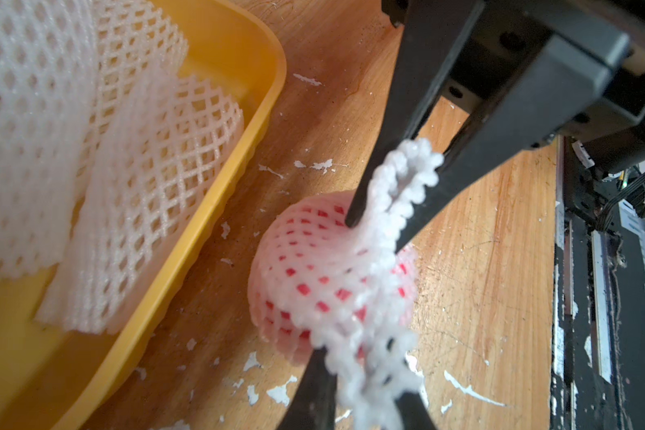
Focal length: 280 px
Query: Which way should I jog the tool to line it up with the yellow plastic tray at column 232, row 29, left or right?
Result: left
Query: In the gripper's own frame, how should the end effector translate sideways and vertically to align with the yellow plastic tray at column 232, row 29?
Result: left: 0.091 metres, up: 0.090 metres
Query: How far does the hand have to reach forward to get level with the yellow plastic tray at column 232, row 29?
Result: 0.163 metres
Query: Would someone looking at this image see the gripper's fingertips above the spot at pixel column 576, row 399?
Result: yes
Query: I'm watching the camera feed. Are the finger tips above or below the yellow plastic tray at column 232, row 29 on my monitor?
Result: below
